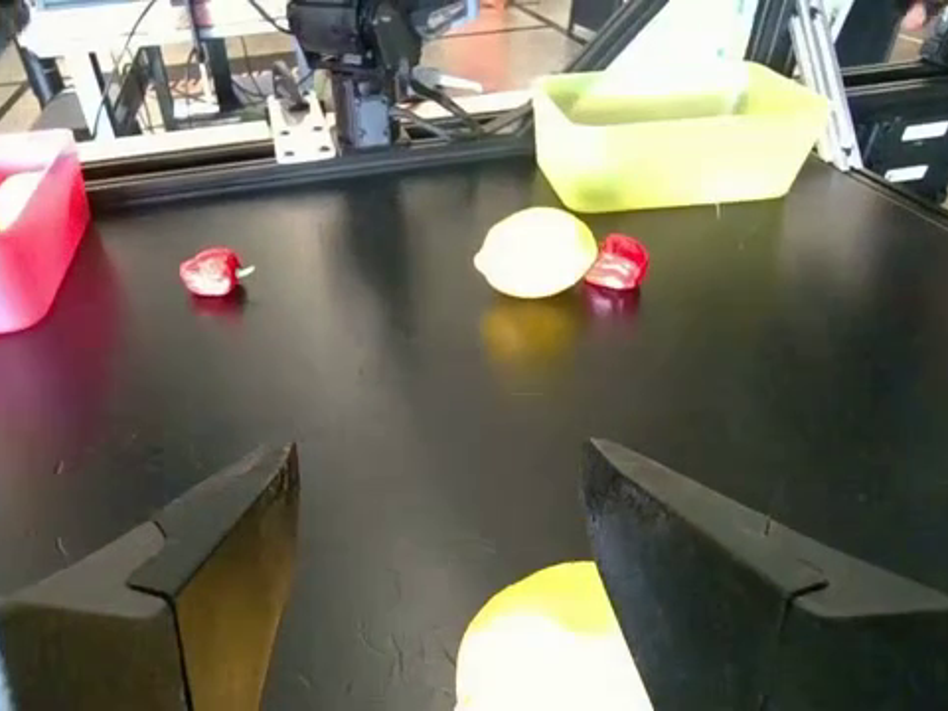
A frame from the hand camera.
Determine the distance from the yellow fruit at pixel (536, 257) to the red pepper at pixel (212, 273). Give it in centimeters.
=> 20.0
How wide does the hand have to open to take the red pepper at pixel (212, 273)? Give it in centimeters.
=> 3.8
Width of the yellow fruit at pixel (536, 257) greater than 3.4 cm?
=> yes
